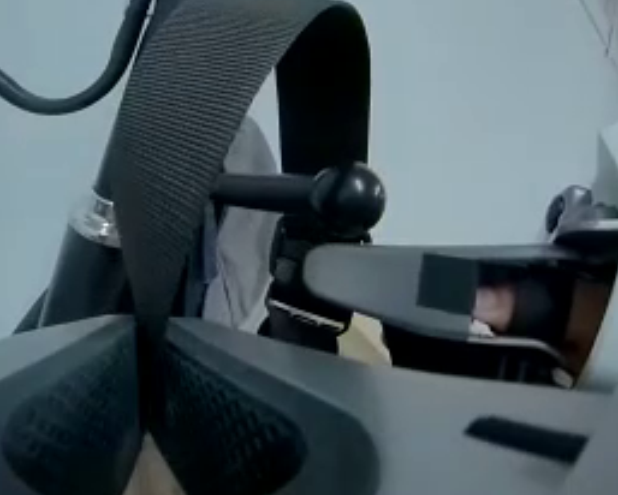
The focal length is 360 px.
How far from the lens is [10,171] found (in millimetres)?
543

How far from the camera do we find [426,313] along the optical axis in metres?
0.16

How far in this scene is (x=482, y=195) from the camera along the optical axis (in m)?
1.42

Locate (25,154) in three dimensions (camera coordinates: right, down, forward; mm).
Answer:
(-540, -159, 545)

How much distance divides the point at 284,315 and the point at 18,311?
81.5 centimetres

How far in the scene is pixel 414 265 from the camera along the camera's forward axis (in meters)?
0.16

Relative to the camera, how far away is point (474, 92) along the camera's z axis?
1.17 metres

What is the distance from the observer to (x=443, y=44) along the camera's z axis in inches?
39.66

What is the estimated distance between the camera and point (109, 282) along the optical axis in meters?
0.20

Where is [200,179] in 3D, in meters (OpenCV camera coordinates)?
(-0.028, -0.018, 0.096)

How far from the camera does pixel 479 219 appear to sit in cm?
148.0

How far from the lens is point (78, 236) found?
188 mm

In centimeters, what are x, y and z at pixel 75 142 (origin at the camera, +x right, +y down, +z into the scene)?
(-44.7, -19.3, 59.2)
